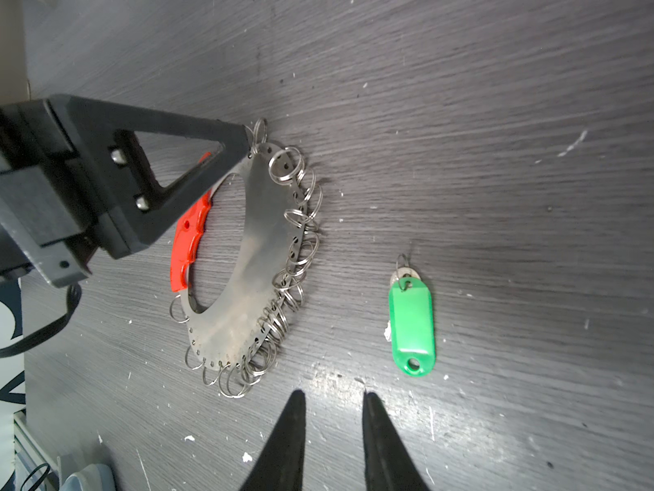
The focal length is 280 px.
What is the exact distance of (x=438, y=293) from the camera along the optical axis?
5.42 inches

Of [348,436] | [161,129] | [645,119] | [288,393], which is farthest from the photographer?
[288,393]

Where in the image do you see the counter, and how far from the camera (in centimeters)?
[554, 170], 11.2 centimeters

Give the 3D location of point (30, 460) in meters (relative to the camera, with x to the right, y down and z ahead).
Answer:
(-0.551, 0.375, 0.518)

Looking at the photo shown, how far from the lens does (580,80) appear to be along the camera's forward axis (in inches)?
4.25

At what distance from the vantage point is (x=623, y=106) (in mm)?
101

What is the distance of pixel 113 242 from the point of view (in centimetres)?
13.6

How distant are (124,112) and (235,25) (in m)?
0.129

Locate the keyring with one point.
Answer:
[412, 323]

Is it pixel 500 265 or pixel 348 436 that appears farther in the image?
pixel 348 436

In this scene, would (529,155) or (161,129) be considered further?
(161,129)

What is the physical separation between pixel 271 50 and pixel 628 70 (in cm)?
18.7

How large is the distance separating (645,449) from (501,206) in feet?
0.329

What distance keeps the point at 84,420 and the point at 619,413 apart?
1.801ft

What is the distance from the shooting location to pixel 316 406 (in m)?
0.178

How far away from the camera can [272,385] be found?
198mm

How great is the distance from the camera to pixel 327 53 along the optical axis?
16.8cm

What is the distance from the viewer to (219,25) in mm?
218

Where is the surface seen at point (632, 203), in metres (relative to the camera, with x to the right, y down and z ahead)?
(0.116, -0.015, 0.101)
